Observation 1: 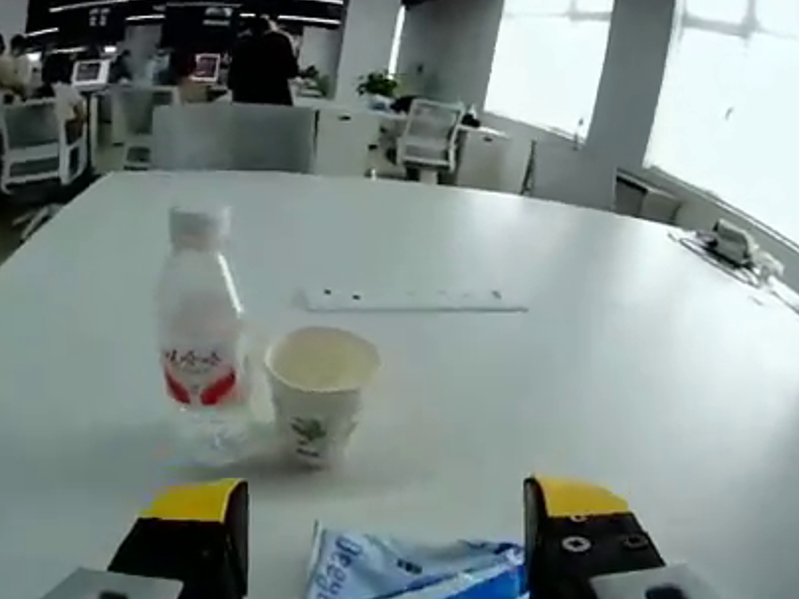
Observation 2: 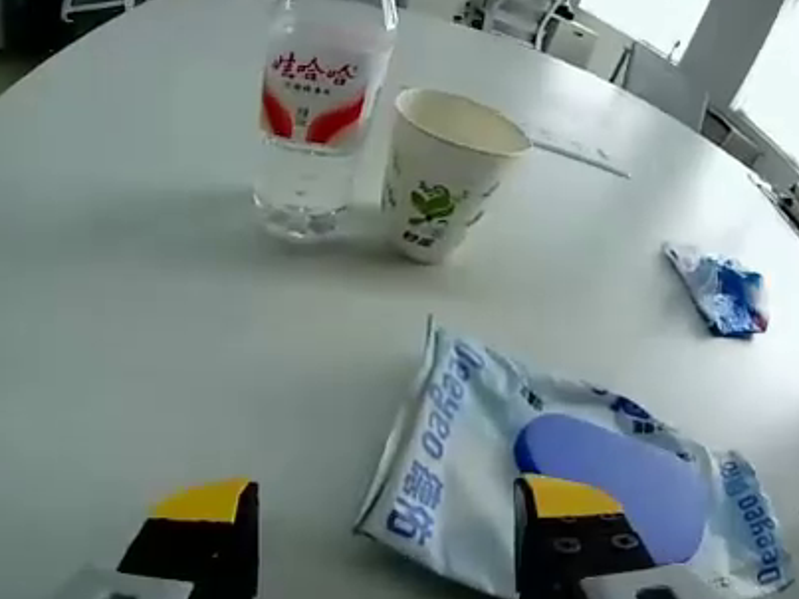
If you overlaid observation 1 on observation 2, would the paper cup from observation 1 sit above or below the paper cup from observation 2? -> below
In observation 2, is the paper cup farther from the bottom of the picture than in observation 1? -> yes
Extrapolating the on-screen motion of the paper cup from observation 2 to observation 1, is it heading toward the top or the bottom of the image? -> the bottom
